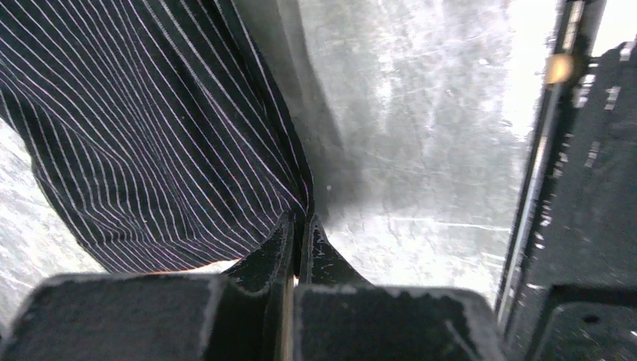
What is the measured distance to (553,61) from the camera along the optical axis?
10.6 centimetres

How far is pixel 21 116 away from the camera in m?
0.16

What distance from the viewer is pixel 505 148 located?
125 mm

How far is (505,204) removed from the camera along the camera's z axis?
0.14 meters

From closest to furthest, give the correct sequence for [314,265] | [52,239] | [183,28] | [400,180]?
[314,265]
[183,28]
[400,180]
[52,239]

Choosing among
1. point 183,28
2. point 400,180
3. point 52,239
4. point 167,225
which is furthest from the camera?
point 52,239

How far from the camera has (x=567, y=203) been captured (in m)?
0.13

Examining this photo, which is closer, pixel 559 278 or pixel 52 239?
pixel 559 278

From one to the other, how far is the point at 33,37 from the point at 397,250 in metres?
0.19

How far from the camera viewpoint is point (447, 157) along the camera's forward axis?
0.13m

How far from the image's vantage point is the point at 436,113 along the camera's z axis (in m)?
0.12

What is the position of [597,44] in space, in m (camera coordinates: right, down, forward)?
(0.087, -0.043, 0.100)

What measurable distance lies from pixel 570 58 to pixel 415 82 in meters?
0.05

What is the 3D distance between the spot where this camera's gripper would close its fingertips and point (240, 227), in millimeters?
31

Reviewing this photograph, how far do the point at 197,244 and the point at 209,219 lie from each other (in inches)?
0.81

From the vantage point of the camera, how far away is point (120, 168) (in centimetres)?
16.5

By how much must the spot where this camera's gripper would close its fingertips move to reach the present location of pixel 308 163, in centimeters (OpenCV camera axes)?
(0.2, -2.6, 0.1)

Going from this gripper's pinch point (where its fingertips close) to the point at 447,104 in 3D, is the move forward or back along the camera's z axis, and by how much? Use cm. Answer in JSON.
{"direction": "back", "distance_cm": 2.8}

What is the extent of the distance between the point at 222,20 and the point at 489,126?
0.11 m

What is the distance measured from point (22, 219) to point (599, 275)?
35.5 cm

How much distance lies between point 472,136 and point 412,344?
0.370 ft

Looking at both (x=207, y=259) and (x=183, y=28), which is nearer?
(x=183, y=28)

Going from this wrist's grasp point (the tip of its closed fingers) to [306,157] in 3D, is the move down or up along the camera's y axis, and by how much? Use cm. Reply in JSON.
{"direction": "up", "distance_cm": 2.9}

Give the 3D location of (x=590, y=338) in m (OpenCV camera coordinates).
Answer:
(0.130, 0.075, 0.154)

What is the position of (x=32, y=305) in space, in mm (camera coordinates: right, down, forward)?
(-29, 12, 32)

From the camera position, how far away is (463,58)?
112 mm

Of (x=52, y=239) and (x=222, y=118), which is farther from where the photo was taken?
(x=52, y=239)
